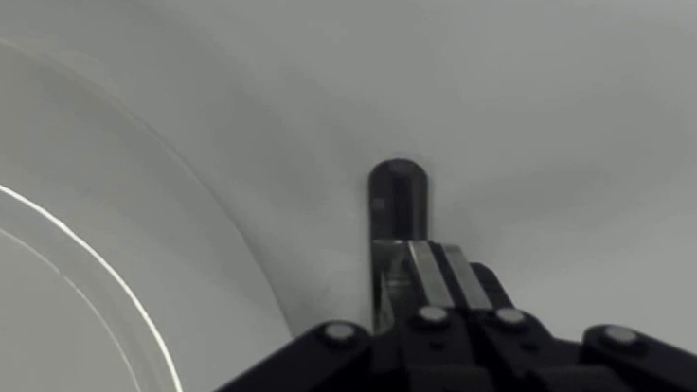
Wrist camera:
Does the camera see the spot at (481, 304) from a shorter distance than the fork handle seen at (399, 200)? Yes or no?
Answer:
yes
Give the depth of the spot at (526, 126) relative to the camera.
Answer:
17.3 centimeters
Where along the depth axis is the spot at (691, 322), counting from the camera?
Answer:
17.0 centimeters
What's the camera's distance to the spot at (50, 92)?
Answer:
17.3 centimeters
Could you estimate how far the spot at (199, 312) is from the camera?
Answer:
16.8 centimeters
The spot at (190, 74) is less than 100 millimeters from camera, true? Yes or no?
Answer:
no
